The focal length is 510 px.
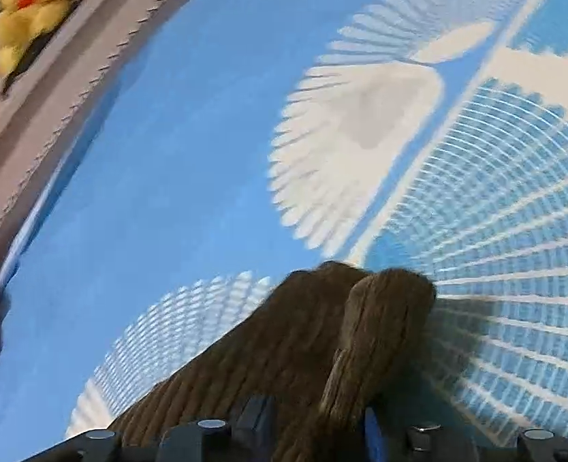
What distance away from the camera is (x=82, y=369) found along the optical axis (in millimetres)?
396

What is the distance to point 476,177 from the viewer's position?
0.22 meters

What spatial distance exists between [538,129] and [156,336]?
26.8 cm

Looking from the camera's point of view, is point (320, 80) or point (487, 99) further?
point (320, 80)

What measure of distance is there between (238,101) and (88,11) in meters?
0.75

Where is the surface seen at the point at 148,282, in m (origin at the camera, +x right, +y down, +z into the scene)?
(-0.105, 0.038, 0.385)

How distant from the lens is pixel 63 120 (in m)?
1.01

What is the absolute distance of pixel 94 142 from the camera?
0.74m

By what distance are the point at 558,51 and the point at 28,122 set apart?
103.4cm

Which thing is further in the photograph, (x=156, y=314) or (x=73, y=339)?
(x=73, y=339)

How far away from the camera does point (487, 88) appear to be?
0.25m

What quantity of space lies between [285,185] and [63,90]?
87.4cm

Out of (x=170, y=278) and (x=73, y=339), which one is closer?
(x=170, y=278)

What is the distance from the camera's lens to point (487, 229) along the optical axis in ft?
0.67

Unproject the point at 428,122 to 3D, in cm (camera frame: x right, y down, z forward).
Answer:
(7.7, -5.9, 26.5)

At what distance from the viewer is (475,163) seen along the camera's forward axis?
228 mm

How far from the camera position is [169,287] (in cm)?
35.8
